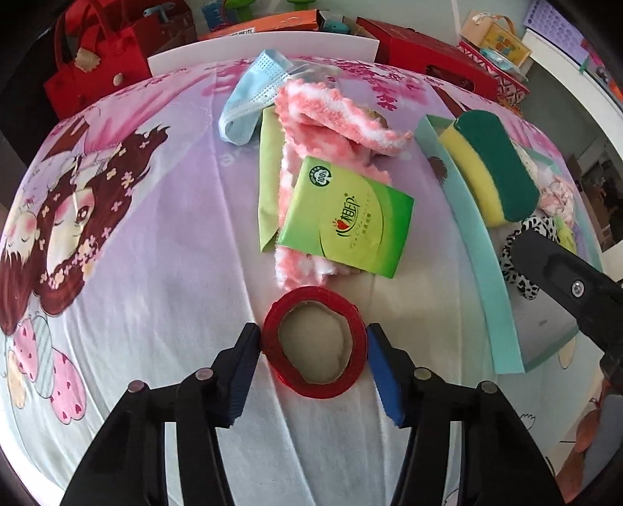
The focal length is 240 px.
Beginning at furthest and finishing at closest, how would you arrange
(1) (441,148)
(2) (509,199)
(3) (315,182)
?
(1) (441,148) > (2) (509,199) > (3) (315,182)

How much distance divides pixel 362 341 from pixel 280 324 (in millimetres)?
42

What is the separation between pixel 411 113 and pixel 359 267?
0.224 metres

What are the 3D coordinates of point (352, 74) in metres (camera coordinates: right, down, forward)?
(0.057, -0.263, 0.242)

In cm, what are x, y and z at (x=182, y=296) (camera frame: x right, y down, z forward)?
(-7.5, 1.7, 12.5)

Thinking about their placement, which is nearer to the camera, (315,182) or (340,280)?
(315,182)

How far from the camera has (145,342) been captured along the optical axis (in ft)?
0.371

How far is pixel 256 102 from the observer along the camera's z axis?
13.6cm

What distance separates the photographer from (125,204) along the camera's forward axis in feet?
0.468

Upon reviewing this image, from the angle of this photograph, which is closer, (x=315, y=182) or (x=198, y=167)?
(x=315, y=182)

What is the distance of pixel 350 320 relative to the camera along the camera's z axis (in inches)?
4.71

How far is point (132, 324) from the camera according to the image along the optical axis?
115 millimetres

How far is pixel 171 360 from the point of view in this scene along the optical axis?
0.368 feet

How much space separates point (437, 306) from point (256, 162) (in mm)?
164

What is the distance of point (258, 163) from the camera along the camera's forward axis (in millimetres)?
166

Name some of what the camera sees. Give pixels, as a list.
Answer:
- red ring (314, 346)

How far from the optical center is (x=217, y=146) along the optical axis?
0.555 ft

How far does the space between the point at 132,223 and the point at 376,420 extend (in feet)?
0.680
